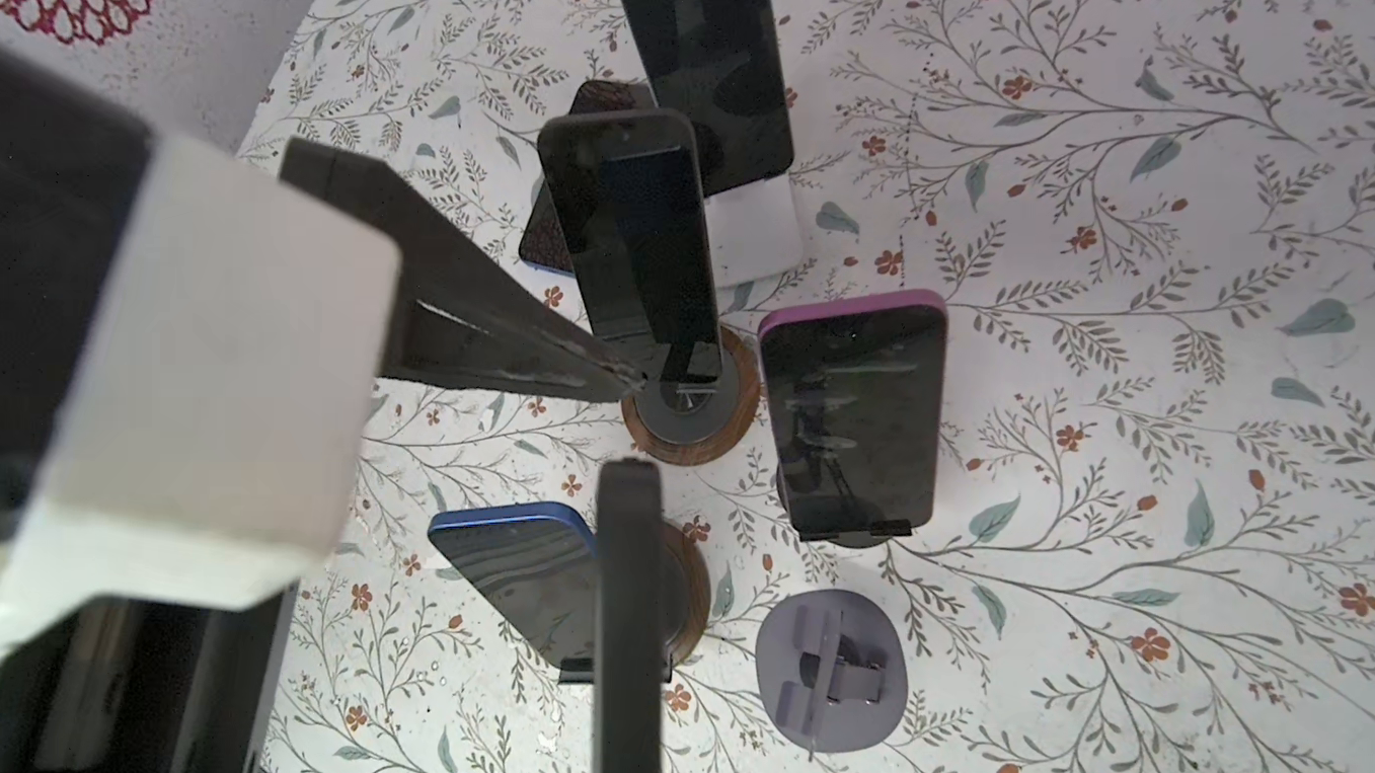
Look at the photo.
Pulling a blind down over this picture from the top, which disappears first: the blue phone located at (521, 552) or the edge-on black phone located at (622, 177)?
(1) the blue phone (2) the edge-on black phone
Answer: 2
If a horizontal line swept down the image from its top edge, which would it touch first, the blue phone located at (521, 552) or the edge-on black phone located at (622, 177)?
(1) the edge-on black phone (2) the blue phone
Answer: 1
